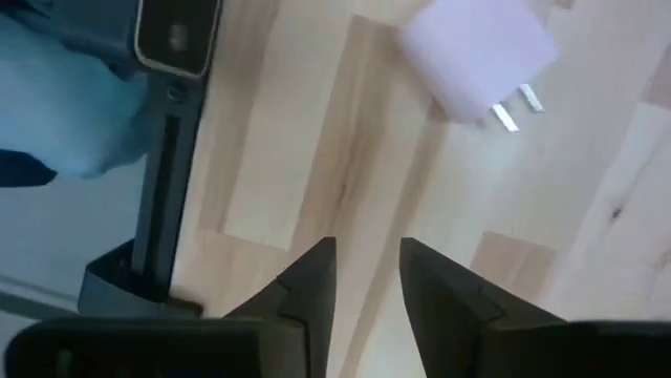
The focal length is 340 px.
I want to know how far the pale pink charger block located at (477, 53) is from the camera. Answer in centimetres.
Close to 12.1 cm.
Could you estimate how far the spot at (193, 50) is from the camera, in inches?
That's 4.9 in.
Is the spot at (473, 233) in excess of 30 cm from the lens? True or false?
False.
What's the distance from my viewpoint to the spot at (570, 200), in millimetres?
158 mm, roughly.
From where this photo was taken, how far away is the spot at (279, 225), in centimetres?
Roughly 16.5 cm.
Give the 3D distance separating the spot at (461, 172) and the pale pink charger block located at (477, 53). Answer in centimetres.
~5.4 cm
